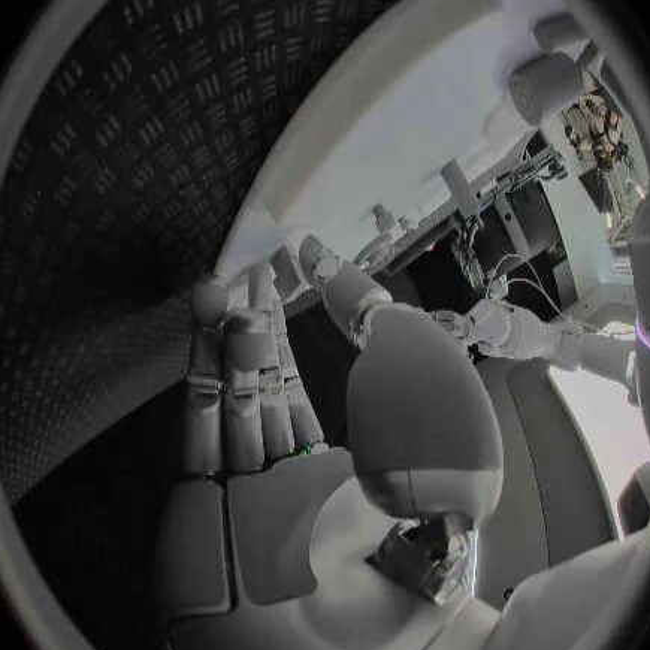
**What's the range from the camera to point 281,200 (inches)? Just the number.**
3

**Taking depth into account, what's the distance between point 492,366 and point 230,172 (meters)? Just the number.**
3.46

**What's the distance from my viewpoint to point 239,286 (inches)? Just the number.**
5

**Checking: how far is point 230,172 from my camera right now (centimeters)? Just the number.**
6

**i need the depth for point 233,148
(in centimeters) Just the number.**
5

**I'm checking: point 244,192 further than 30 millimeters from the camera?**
yes

